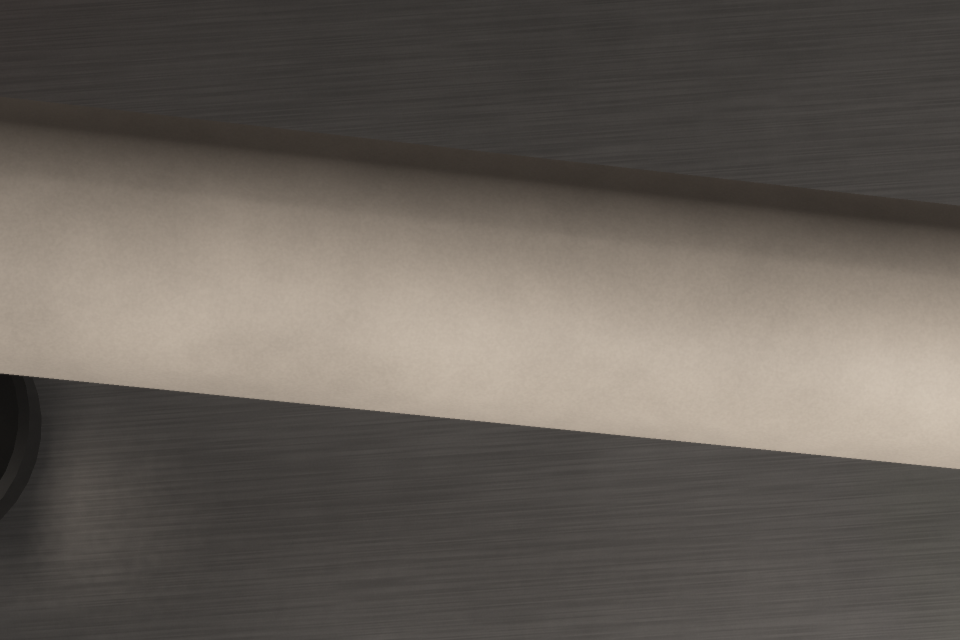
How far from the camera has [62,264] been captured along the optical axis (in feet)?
1.859

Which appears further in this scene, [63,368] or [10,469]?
[10,469]

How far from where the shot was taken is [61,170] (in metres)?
0.569

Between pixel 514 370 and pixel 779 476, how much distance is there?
1.713 ft

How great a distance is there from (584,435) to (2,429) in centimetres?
25.2

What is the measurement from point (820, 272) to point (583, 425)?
68 mm

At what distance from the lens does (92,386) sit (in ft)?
3.613

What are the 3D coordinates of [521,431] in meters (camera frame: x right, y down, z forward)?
(0.018, 0.049, 1.095)

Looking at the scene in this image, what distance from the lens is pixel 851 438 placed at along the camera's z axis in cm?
60.5

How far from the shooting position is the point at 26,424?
1.067m

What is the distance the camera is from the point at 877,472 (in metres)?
1.090

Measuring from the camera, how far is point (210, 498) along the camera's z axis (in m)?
1.093

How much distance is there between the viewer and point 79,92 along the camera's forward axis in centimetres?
112.3

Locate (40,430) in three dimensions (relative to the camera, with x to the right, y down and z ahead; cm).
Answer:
(-19.3, 4.9, 109.3)

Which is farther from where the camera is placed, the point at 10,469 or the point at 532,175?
the point at 10,469

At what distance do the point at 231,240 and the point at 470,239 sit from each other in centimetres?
5.5

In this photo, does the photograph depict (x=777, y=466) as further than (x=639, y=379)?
Yes

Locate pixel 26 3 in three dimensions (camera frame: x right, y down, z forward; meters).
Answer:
(-0.206, -0.144, 1.130)

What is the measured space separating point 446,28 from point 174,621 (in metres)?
0.291

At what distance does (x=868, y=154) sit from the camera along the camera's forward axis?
1.112m

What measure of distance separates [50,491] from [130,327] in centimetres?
53.7
